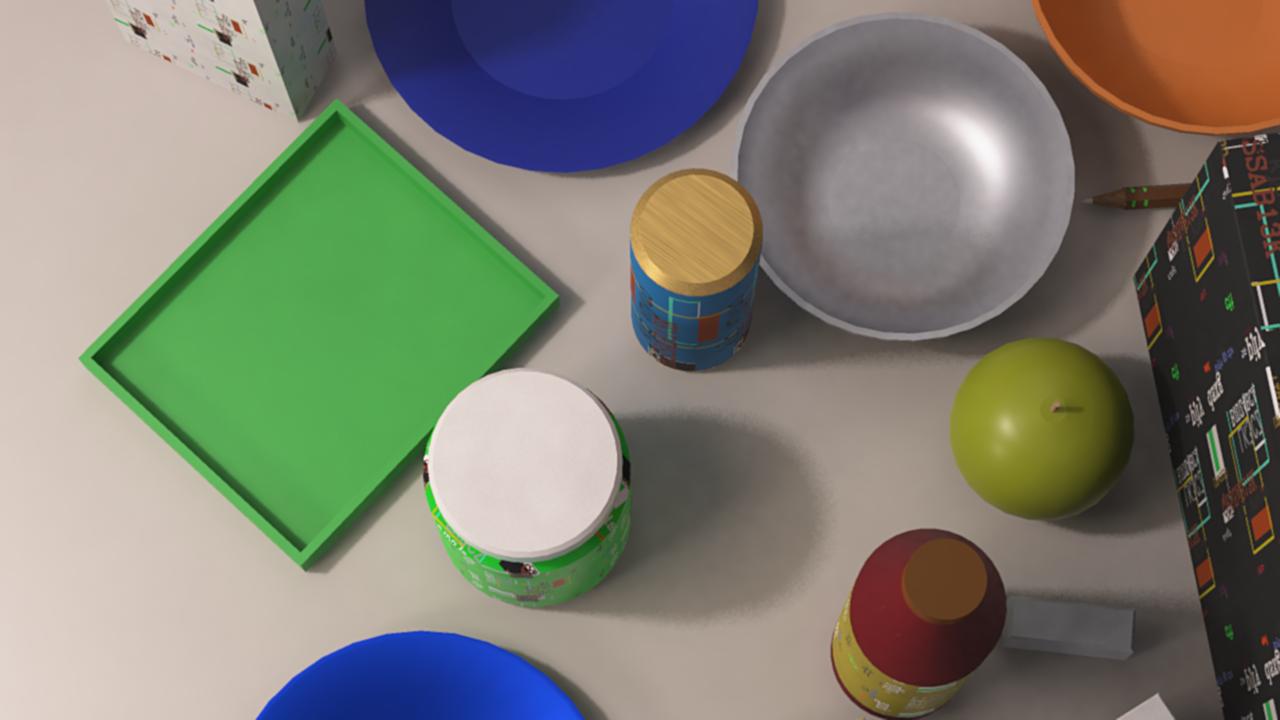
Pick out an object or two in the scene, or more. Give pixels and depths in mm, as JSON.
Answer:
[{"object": "bowl", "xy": [904, 176], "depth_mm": 1244}, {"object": "tray", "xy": [319, 333], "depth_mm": 1228}]

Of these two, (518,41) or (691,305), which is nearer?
(691,305)

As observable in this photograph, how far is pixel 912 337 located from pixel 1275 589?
199 millimetres

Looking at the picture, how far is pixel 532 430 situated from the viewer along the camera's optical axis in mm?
1107

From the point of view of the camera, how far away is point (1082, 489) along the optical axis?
3.793 feet

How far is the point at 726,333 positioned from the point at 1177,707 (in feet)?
0.83

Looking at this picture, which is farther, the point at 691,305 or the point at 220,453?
the point at 220,453

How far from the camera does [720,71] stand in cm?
124.4

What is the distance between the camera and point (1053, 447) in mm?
1146

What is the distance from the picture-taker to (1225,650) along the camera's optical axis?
116.7 cm

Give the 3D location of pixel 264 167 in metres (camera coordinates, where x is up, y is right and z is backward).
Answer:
(0.086, -0.169, -1.250)

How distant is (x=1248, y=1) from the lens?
126.4 cm

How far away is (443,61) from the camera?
125.1 cm

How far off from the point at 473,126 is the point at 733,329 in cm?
15.9

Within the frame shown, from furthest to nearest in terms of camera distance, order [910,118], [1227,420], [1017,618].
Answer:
[910,118] > [1017,618] > [1227,420]

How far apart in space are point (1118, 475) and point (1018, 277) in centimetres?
10.0

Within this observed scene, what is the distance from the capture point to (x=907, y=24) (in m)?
1.22

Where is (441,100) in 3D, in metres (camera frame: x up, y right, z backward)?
(0.116, -0.089, -1.243)
